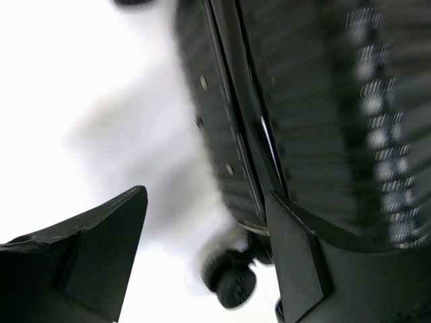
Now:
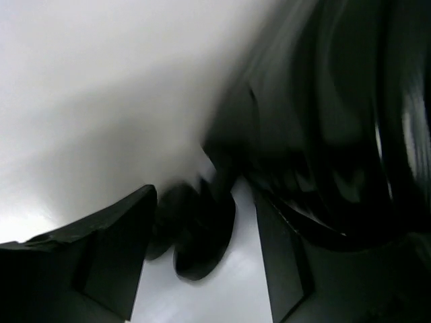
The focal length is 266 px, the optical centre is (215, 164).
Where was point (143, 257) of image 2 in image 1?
on the gripper
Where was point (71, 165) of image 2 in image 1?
out of view
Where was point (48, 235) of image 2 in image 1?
on the gripper
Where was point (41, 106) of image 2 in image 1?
out of view
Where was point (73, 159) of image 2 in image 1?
out of view
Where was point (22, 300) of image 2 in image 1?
on the gripper
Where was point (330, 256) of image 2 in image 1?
on the gripper
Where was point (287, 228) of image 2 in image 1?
on the gripper
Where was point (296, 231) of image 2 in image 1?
on the gripper
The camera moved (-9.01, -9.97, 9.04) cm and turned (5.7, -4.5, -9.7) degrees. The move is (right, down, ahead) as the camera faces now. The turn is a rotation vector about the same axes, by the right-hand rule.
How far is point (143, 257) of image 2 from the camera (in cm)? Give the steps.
In image 1: it moves with the camera, so can't triangulate
Depth ≈ 12.6 cm
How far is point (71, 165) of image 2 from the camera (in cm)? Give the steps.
In image 1: out of view, so can't triangulate
Depth ≈ 16.4 cm
